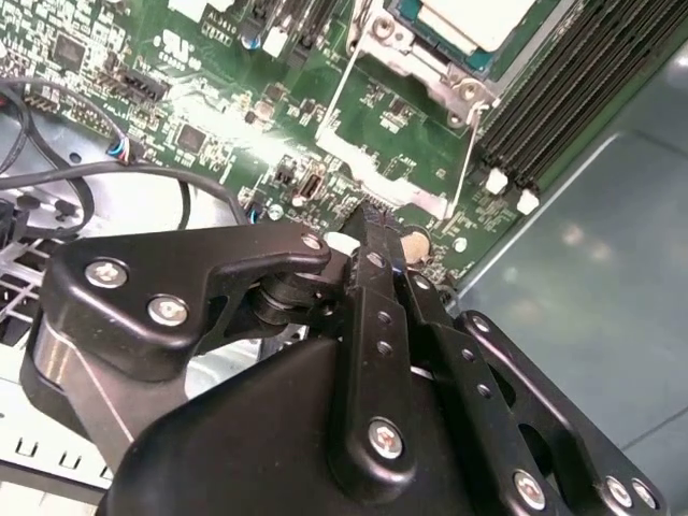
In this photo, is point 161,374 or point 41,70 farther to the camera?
point 41,70

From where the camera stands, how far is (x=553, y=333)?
176 mm

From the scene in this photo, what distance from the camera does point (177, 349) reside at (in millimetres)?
66

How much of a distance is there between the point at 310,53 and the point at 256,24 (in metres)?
0.03

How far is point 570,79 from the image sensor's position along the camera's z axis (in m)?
0.19

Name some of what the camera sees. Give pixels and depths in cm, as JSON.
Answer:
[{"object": "silvery cpu cover", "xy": [421, 49], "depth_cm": 17.6}]

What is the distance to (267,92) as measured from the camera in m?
0.19

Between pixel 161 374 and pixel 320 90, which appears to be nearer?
pixel 161 374

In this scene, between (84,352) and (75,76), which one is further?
(75,76)

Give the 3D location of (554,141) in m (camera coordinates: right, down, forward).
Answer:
(0.101, -0.055, 0.202)

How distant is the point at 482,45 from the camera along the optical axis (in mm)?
173

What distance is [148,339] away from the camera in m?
0.06

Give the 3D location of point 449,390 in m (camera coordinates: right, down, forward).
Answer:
(0.021, 0.027, 0.085)

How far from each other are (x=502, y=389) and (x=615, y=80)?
161 mm

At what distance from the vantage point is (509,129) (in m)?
0.20

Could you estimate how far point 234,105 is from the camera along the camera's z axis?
0.631ft

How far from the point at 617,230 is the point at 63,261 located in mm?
188

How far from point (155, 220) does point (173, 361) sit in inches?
7.47
